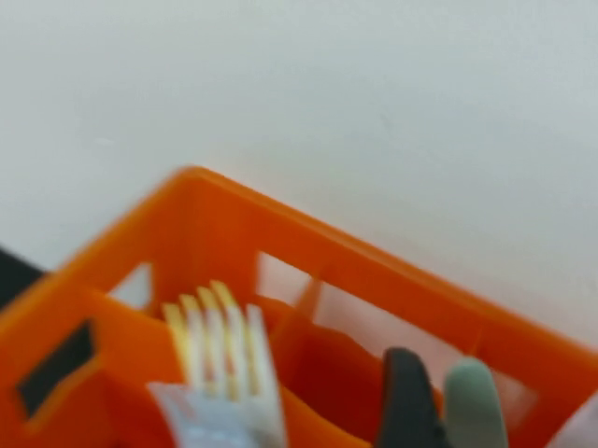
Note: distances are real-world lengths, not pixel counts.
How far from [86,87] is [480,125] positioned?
0.521 feet

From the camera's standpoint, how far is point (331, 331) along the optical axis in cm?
25.2

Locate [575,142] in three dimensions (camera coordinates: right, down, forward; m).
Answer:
(0.083, -0.028, 0.171)

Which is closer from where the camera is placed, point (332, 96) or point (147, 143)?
point (332, 96)

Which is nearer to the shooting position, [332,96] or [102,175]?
[332,96]

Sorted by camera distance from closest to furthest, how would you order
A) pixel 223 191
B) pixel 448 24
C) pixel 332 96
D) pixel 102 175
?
pixel 448 24 → pixel 332 96 → pixel 223 191 → pixel 102 175

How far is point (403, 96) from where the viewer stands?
0.183 m

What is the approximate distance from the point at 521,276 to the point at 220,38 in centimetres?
13.7

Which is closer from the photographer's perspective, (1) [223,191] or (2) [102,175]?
(1) [223,191]

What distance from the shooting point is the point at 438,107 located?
0.181 meters

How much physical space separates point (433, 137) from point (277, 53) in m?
0.058

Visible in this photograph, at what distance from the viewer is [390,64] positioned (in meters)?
0.178

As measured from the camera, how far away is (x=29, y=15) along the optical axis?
0.228m

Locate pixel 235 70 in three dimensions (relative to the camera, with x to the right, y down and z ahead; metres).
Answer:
(-0.022, -0.059, 0.200)

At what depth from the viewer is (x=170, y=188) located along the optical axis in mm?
216

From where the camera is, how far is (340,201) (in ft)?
0.713

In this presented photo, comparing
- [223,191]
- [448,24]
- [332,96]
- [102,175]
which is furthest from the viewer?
[102,175]

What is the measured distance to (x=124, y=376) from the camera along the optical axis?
22.0 centimetres

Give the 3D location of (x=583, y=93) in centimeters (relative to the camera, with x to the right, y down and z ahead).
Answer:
(8.1, -4.0, 16.2)

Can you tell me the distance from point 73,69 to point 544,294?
0.672 feet

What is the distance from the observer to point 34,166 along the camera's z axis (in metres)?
0.288

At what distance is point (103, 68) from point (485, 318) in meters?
0.175

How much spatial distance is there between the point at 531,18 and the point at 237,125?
0.347 feet
